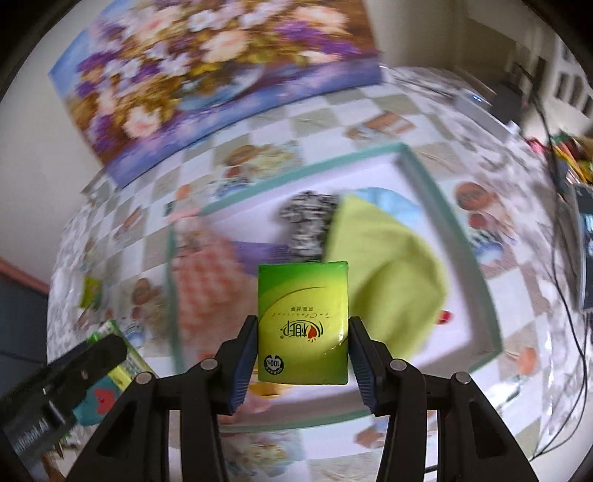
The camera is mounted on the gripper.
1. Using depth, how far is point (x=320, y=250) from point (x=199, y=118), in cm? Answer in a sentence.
Point (x=199, y=118) lies at a distance from point (x=320, y=250) of about 34.6cm.
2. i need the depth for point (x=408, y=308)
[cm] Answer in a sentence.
The camera sees point (x=408, y=308) at a depth of 15.3cm.
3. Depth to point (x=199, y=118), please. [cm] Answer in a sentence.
The range from the camera to point (x=199, y=118) is 31.6cm.
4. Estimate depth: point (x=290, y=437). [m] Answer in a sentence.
In this image, the depth of point (x=290, y=437) is roughly 0.166m.
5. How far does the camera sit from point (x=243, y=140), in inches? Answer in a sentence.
Along the camera's viewing axis, point (x=243, y=140) is 12.2in out.
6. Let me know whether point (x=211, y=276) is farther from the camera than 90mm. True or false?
true
